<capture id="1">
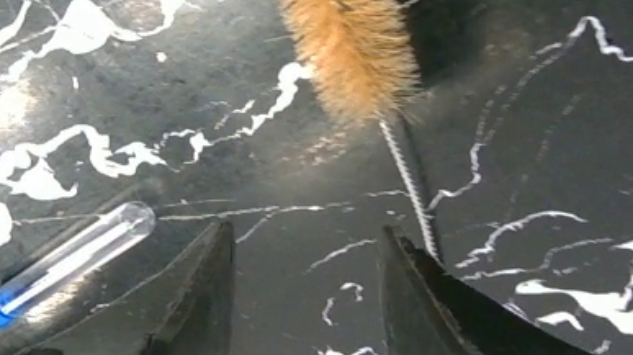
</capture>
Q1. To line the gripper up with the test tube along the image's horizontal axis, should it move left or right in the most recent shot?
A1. left

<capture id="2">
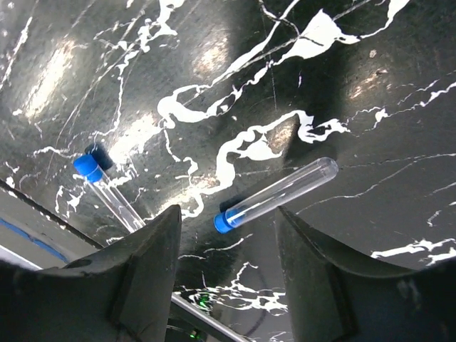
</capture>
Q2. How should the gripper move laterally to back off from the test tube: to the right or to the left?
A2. left

